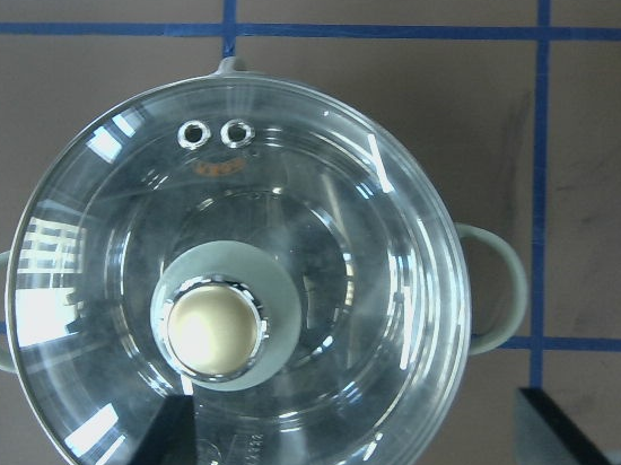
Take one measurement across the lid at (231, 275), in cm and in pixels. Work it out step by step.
Real span ≈ 23.9 cm
Endpoints: (9, 275), (465, 275)
Span in pixels = 465 - 9 = 456 px
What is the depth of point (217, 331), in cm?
21.3
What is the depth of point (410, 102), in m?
0.404
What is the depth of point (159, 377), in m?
0.340
